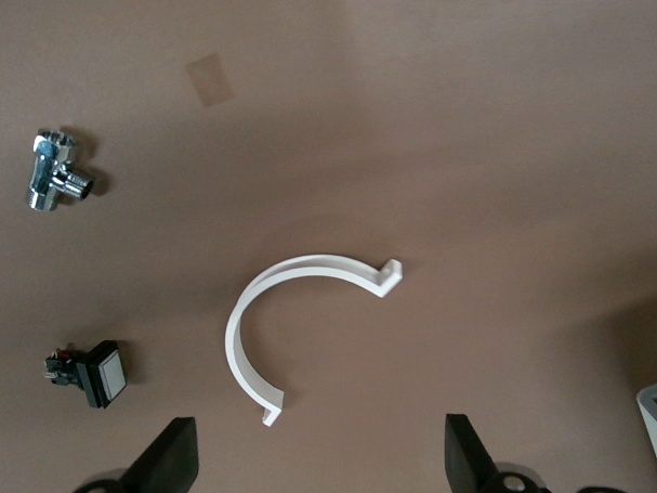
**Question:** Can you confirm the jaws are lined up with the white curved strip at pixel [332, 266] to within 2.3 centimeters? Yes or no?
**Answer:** no

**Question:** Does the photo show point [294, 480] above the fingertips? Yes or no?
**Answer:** no

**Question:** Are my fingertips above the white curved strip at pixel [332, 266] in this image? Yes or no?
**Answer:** no

